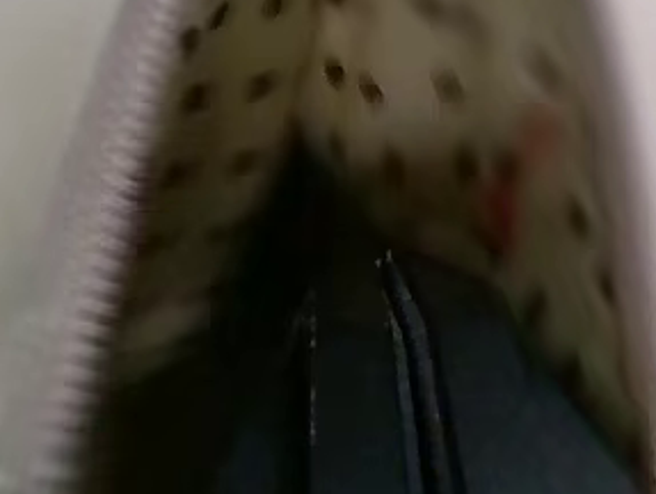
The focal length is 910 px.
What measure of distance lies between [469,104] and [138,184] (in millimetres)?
34

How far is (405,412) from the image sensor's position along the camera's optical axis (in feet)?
0.22

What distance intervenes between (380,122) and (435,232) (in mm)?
14

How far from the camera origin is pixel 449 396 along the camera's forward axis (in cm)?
6.8

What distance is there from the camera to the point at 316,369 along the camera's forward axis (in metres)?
0.07

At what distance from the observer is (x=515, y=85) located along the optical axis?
87 mm

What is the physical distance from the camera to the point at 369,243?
9.4cm

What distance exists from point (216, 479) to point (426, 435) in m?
0.01

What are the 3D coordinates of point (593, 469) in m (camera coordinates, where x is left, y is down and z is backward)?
(-0.019, 0.016, -0.065)

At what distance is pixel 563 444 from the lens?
66 mm

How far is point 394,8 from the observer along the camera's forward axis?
92 mm

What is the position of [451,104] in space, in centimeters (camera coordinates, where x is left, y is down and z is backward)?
(-1.3, -1.5, -9.1)

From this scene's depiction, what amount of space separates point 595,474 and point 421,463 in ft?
0.04

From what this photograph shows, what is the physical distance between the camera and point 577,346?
0.08 m

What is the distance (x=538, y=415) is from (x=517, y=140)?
0.03 m

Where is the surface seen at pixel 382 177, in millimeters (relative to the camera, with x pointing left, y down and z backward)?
(-6, -8, -98)

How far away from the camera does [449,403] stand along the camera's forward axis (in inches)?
2.66
